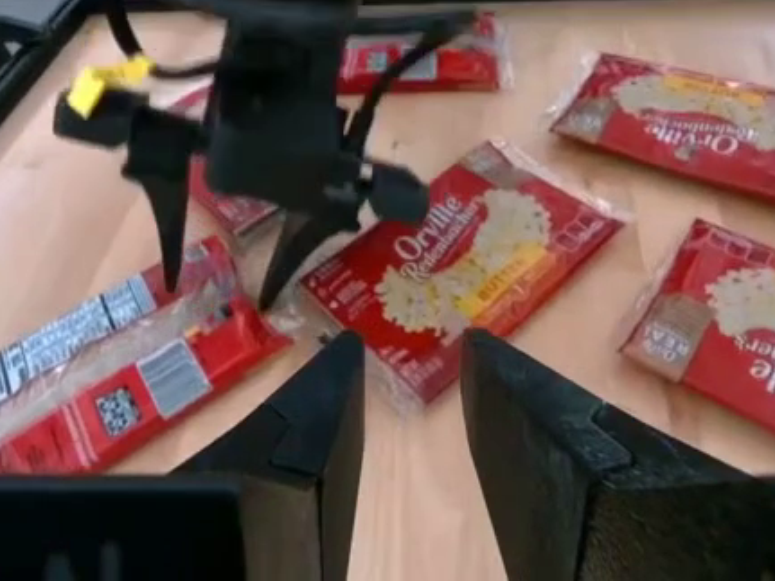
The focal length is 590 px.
**Question:** How far are the pincers' tips from the yellow tag @ (531, 254)? Roughly is fine. Spell it out.
**Answer:** twenty-three centimetres

**Question:** Which way, and how far, should the hand shift sideways to be centered on the red packet @ (463, 272)? Roughly is fine. Spell it out.
**Answer:** right: four centimetres

**Question:** Tell me how much farther the gripper must advance to line up with the red packet @ (463, 272). Roughly is fine. Spell it out.
**Answer:** twenty centimetres

